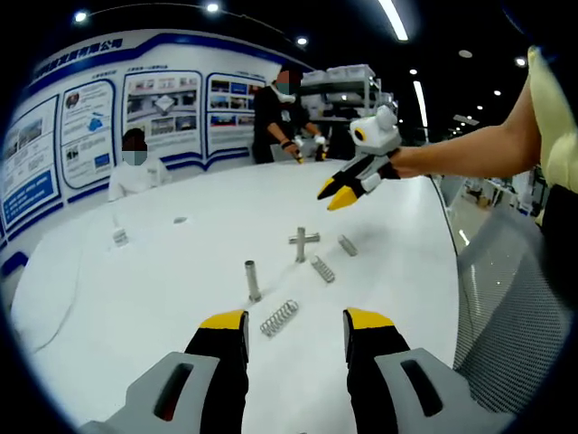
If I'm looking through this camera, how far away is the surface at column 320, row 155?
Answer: The camera is 149.6 centimeters from the surface at column 320, row 155.
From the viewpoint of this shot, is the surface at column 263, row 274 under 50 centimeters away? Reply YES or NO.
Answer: YES.
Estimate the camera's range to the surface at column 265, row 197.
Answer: Its depth is about 61.8 centimeters.
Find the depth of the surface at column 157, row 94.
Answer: I'd estimate 130.7 centimeters.
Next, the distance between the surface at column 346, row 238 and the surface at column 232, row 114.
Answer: Roughly 246.1 centimeters.
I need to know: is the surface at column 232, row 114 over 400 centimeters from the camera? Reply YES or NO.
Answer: NO.
